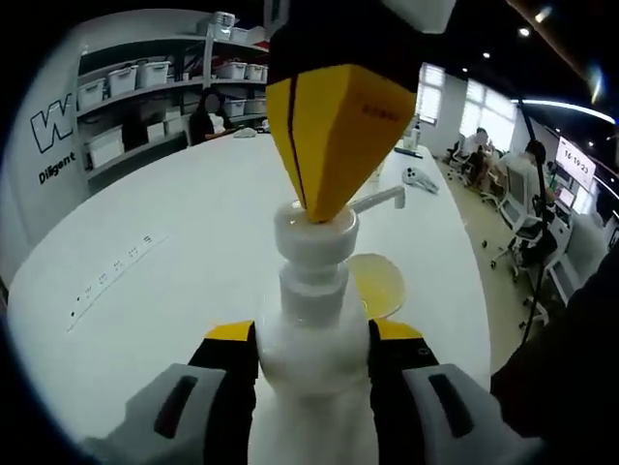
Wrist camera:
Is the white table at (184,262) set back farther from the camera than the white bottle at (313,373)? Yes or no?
yes

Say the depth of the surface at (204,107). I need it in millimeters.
1608

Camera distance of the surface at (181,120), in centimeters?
181.0

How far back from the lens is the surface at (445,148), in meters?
4.313

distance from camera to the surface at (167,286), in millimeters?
235

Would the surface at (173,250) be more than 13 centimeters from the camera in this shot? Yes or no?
yes

